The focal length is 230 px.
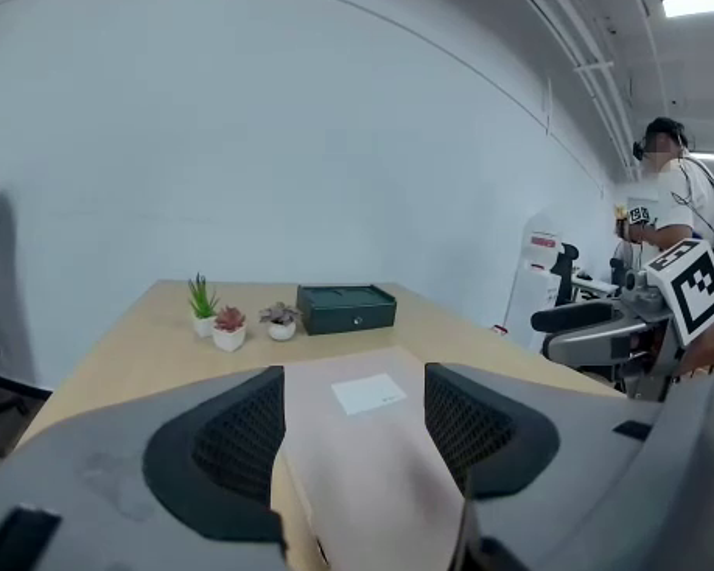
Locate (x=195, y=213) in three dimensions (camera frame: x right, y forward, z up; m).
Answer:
(-0.602, 0.739, 0.251)

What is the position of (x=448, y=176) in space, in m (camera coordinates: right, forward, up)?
(0.515, 1.164, 0.593)

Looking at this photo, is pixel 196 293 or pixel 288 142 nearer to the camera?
pixel 196 293

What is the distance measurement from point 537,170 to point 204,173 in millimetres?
2336

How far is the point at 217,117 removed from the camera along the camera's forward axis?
657 mm

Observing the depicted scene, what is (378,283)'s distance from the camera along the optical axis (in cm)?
111.1

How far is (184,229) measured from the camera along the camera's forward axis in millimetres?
738

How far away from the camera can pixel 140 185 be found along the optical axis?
0.618m

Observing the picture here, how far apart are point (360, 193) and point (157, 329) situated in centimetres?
88.1

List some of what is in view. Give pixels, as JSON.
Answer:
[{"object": "beige box", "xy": [363, 479]}]

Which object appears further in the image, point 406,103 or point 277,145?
point 406,103

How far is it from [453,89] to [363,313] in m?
1.380

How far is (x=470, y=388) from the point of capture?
0.069 meters

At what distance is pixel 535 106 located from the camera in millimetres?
1390

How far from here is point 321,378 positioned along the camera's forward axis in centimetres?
31.6

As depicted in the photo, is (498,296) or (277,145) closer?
(277,145)

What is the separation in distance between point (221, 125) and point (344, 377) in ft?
3.063

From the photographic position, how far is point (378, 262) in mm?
1122
